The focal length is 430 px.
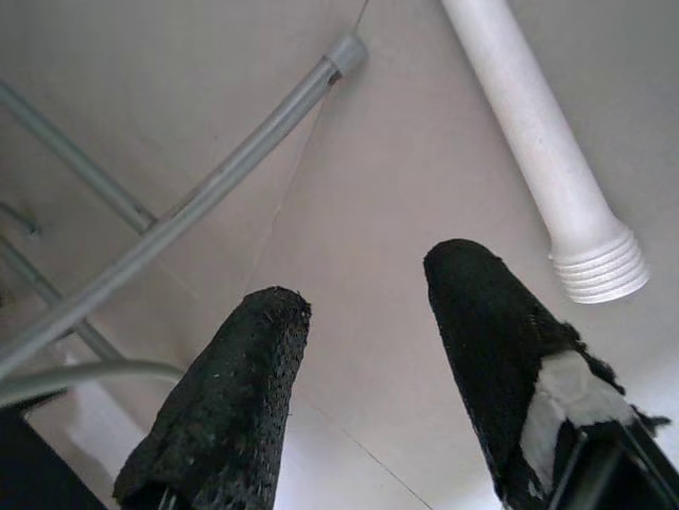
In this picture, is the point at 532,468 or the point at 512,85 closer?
the point at 532,468

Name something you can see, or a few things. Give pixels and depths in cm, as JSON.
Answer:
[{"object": "white round table leg", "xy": [535, 141], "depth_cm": 30.4}]

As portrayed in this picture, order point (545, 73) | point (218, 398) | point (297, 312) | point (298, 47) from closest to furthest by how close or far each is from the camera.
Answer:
point (218, 398), point (297, 312), point (545, 73), point (298, 47)

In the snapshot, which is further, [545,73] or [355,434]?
[355,434]

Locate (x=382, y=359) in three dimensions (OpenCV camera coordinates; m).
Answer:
(0.042, 0.115, 0.473)

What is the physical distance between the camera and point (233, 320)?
7.8 cm

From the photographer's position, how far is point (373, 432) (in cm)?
52.4

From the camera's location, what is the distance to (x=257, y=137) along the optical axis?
35.2 centimetres

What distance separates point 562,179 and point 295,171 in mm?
262

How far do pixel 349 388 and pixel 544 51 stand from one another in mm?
398

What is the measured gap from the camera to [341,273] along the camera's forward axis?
46.8 cm

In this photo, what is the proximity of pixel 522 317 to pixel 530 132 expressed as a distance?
0.277 metres

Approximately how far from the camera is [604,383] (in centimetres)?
6.0

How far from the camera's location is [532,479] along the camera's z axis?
60mm

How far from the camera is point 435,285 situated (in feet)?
0.298

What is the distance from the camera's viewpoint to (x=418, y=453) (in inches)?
19.44

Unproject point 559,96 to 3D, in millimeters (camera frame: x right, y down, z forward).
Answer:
(150, -110, 299)
